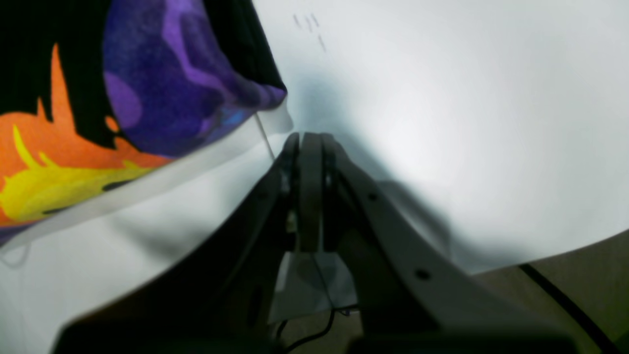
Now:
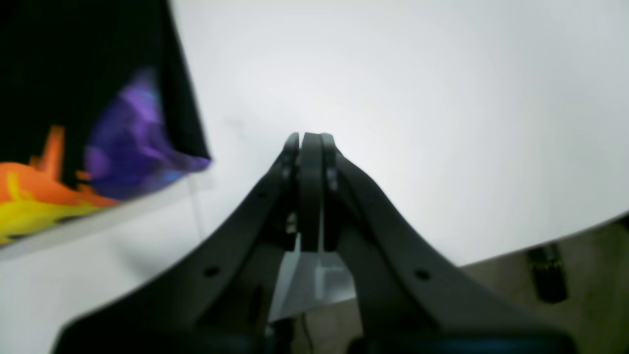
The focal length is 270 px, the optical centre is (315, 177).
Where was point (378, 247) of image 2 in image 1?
on the gripper
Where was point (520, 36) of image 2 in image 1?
out of view
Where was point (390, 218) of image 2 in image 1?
on the gripper
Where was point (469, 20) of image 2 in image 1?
out of view
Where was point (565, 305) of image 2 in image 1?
out of view
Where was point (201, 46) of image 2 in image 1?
out of view
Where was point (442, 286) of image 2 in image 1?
on the gripper
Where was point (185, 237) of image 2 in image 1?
hidden
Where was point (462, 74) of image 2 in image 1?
out of view
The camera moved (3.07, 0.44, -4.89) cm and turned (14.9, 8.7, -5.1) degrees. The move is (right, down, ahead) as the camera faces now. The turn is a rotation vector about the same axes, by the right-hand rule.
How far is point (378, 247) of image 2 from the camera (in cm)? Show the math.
In image 1: it moves with the camera, so can't triangulate
Estimated depth ≈ 6.6 cm
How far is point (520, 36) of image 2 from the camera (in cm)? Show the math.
In image 1: out of view, so can't triangulate
Estimated depth ≈ 21.1 cm
